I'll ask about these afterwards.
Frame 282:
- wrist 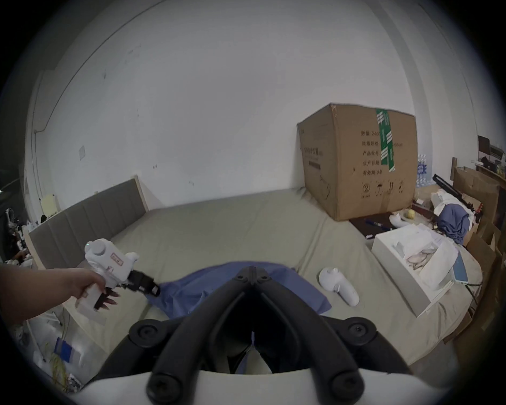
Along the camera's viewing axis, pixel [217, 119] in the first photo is 40.7 in out.
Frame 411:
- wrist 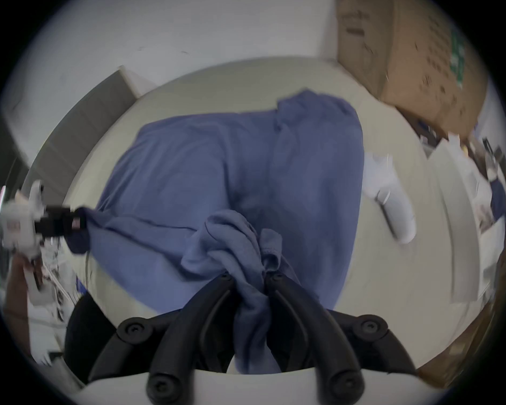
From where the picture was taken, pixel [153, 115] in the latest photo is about 15.7 in away.
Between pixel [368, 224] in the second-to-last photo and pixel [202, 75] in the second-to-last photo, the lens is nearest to pixel [368, 224] in the second-to-last photo.
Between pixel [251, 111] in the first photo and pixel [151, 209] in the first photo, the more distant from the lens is pixel [151, 209] in the first photo.
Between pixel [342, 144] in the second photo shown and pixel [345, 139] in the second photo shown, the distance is 0.5 in.
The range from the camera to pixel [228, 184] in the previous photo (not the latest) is 47.7 in.
